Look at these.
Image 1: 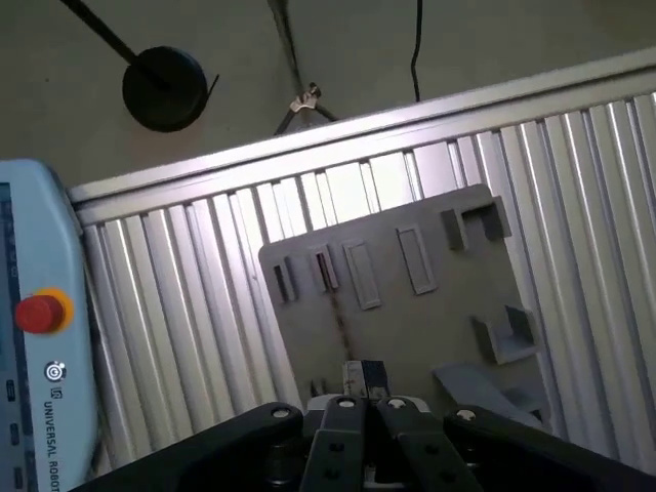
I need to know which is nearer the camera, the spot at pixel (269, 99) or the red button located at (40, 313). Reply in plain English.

The red button located at (40, 313), I think.

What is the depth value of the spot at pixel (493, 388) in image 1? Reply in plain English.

Roughly 0.279 metres.

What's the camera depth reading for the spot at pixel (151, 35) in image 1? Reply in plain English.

The depth is 1.146 metres.

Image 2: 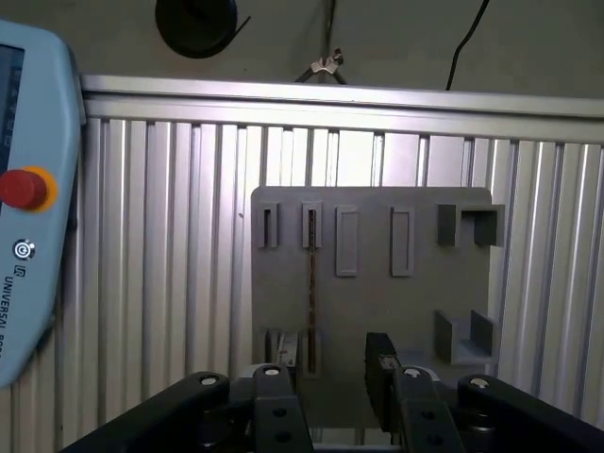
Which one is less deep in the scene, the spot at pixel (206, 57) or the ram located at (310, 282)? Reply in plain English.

Going with the ram located at (310, 282).

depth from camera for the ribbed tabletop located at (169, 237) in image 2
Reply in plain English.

Looks like 0.328 metres.

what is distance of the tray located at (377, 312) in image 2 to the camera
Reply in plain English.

The depth is 0.325 metres.

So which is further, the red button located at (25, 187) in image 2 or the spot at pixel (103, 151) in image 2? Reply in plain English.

That's the spot at pixel (103, 151) in image 2.

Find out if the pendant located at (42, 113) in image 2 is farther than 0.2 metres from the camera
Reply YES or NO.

YES

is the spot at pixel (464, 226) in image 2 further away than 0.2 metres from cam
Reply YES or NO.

YES

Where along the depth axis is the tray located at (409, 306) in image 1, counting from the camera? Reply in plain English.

Maybe 0.346 metres.

